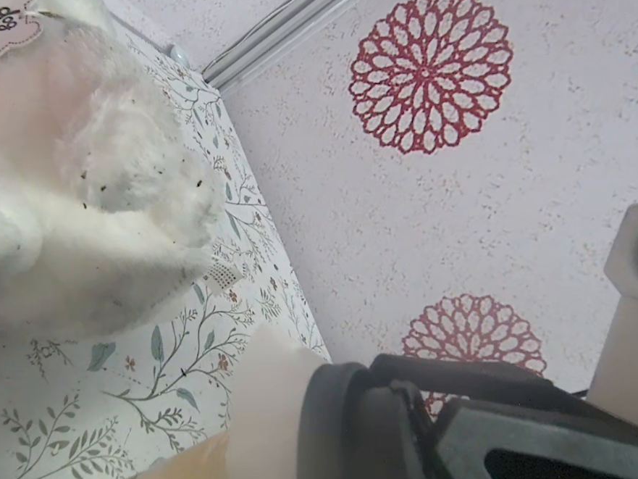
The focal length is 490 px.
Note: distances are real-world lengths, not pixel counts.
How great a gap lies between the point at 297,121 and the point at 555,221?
0.377 m

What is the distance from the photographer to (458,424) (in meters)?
0.126

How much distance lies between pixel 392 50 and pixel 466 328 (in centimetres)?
38.2

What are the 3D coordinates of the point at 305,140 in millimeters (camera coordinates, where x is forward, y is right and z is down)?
(781, -28, -145)

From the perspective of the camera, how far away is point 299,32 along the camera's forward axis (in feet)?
2.532

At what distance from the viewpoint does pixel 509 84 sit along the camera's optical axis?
697 mm

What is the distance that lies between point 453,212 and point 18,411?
607mm

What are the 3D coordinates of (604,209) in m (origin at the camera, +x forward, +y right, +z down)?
(0.663, 0.332, -0.031)

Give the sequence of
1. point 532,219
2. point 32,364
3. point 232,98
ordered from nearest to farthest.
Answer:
point 32,364
point 532,219
point 232,98

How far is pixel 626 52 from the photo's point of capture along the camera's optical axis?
66.3cm

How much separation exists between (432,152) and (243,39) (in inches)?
13.10

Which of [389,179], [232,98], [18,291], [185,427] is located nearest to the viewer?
[18,291]

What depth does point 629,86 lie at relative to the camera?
66.1cm

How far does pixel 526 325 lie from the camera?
68.3 cm

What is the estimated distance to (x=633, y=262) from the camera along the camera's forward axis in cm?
16.8

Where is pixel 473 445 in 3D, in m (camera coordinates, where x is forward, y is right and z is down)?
(0.124, 0.036, 0.047)

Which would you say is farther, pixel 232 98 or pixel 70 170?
pixel 232 98

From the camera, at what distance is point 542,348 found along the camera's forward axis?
67.7 centimetres

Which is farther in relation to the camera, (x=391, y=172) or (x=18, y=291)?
(x=391, y=172)

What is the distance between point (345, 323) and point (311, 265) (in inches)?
3.92

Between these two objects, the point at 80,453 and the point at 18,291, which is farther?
the point at 80,453

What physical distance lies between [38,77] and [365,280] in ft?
1.936

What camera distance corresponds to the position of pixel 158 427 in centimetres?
29.0
